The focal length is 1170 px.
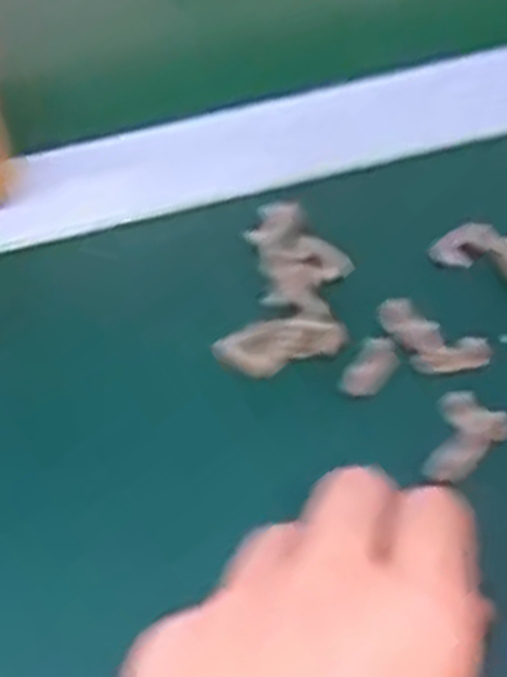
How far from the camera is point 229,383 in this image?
0.366m

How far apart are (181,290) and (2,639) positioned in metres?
0.123

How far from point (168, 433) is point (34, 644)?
7.8 cm

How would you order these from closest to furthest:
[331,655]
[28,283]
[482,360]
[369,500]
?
[331,655], [369,500], [482,360], [28,283]

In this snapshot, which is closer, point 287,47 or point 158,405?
point 158,405

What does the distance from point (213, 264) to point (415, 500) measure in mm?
140

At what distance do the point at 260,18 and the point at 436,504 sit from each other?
46.53 inches

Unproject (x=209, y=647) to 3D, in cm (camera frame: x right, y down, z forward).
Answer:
(-0.9, 6.4, 24.0)

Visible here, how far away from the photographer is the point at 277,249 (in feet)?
1.262

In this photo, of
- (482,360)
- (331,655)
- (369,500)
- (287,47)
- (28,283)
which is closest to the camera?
(331,655)

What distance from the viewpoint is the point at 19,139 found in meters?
1.501

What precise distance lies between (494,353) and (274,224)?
0.288ft

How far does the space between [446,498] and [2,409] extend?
15.7 centimetres

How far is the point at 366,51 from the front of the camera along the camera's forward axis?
1351 millimetres

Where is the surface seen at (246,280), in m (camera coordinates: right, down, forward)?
(-0.002, -0.019, 0.380)

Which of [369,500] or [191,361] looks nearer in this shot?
[369,500]

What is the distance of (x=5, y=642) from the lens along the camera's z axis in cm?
36.4

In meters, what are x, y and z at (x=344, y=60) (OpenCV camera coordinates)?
(0.107, -0.321, 1.372)

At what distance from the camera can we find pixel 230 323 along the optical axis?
1.220 feet

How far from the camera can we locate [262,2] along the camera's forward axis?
1363 mm

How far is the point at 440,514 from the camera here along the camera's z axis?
27.1 centimetres

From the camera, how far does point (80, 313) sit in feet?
1.253
